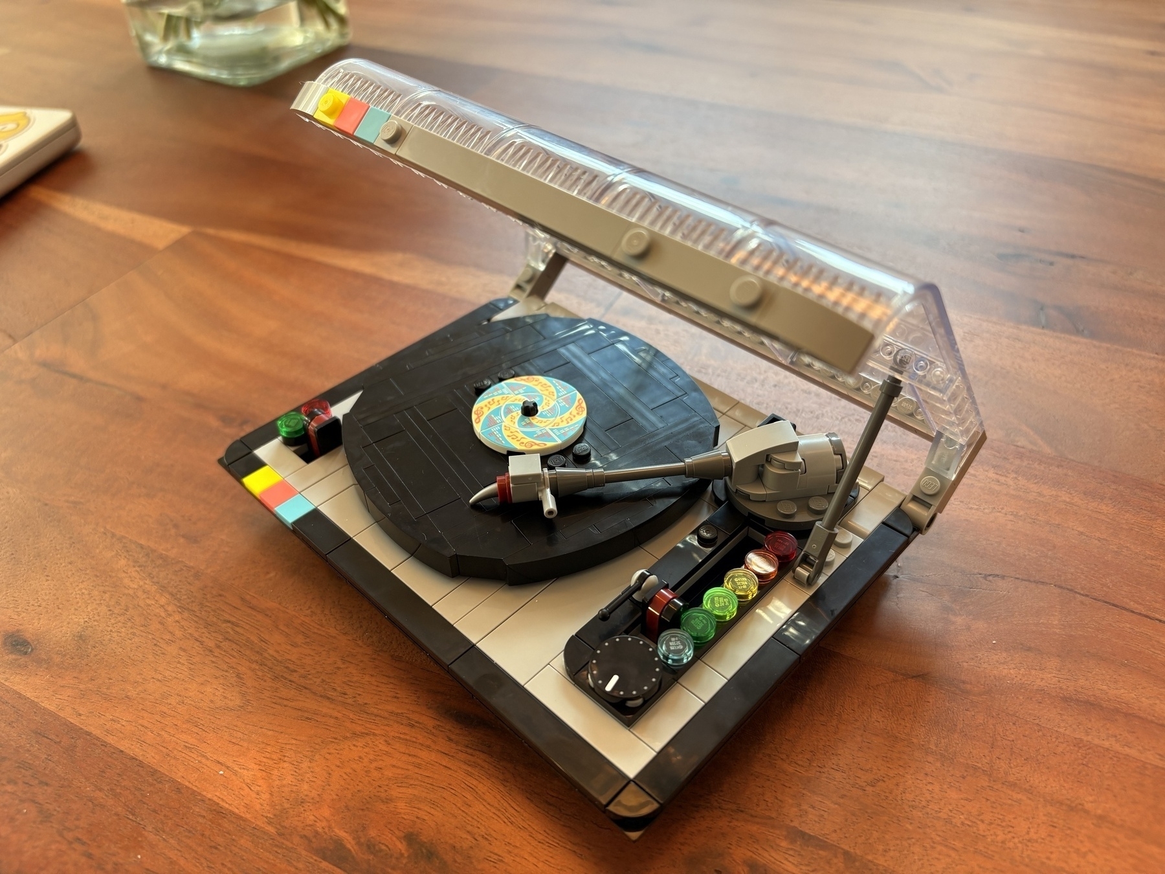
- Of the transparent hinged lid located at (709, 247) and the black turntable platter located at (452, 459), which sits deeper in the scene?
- the black turntable platter
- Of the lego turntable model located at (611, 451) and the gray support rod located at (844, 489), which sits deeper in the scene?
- the lego turntable model
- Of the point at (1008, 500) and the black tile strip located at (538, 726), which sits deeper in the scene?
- the point at (1008, 500)
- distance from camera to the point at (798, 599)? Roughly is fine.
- 29 cm
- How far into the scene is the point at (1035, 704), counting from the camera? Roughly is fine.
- 29 cm
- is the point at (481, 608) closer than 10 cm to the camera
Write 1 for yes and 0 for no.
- 0
